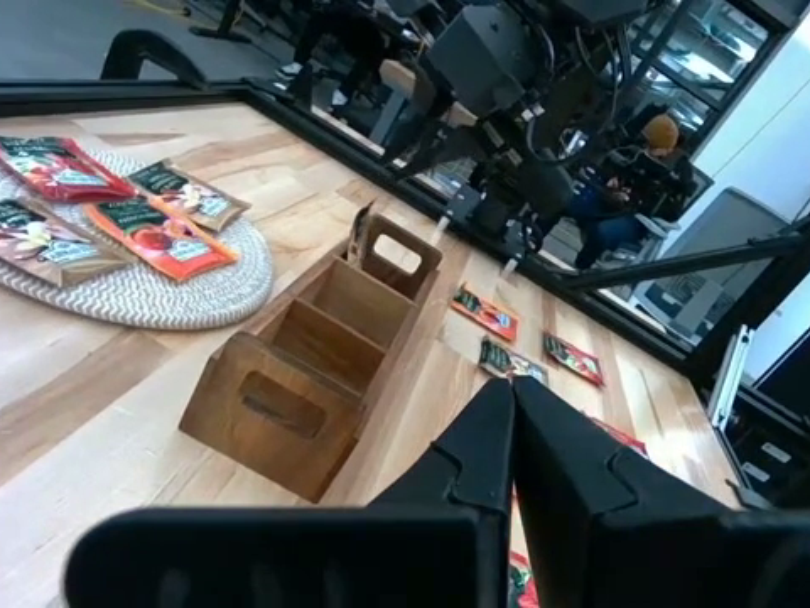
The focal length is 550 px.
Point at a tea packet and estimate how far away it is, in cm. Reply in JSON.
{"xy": [211, 208], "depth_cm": 41.7}
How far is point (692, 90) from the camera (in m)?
3.413
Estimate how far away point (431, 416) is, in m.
0.387
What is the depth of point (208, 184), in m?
0.443
